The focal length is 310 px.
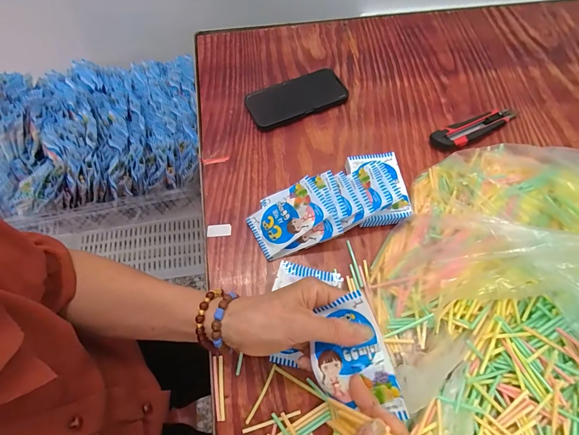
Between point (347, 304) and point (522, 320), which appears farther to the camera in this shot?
point (522, 320)

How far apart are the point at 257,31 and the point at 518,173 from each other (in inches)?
20.66

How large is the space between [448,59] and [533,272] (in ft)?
1.50

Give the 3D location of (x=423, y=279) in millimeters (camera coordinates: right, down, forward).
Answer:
(162, 74, 380)

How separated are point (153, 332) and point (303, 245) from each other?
195 mm

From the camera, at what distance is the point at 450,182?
1.385ft

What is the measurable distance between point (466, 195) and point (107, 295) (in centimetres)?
42.3

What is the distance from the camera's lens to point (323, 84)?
1.760ft

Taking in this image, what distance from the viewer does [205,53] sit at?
0.60 metres

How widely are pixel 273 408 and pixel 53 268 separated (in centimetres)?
26.2

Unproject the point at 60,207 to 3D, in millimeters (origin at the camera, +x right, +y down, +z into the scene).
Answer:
(-409, -19, 561)

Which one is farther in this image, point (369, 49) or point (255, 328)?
point (369, 49)

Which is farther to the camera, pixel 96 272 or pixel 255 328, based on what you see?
pixel 96 272

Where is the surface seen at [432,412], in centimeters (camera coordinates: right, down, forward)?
(14.4, 19.6, 31.6)

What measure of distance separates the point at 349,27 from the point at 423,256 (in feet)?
1.65

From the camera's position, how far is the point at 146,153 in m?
0.57

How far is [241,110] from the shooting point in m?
0.54

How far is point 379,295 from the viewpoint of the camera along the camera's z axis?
0.38 metres

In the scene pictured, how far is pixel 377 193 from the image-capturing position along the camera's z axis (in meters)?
0.40

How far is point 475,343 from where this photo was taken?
0.35 m

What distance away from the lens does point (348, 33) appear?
2.061ft

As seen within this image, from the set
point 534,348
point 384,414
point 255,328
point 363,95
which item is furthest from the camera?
point 363,95

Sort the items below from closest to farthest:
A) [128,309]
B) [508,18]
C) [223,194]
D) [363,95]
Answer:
[128,309], [223,194], [363,95], [508,18]
